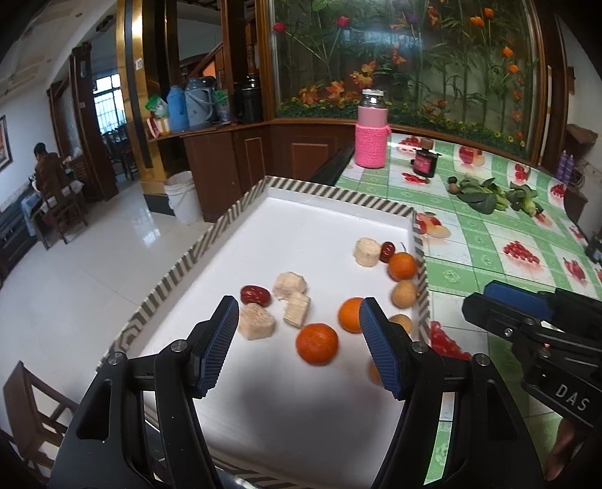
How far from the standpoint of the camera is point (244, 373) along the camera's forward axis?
159 millimetres

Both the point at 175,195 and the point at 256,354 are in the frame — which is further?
the point at 175,195

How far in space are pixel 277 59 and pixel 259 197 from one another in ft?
4.362

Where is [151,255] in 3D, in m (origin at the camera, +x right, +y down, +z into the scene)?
(-1.100, 0.067, 1.483)

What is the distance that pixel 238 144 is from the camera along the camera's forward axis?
4.292ft

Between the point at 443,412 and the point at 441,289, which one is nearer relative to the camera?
the point at 443,412

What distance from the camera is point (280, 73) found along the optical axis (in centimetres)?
115.8

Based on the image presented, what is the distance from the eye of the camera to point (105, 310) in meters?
1.069

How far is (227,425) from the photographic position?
0.407 feet

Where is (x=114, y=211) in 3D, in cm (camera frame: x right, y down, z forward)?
(-223.3, -41.5, 213.8)

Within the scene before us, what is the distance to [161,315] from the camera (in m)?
0.179

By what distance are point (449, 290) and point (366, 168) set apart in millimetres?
373

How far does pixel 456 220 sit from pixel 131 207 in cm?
288.7

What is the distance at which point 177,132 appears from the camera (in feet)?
4.427

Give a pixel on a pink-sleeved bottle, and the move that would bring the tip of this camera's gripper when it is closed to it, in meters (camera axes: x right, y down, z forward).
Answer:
(371, 130), offset (0.162, -0.290, 0.318)

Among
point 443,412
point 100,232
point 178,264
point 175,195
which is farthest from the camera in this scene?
point 100,232

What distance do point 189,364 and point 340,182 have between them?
42.0 cm

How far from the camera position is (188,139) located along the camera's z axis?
4.367ft
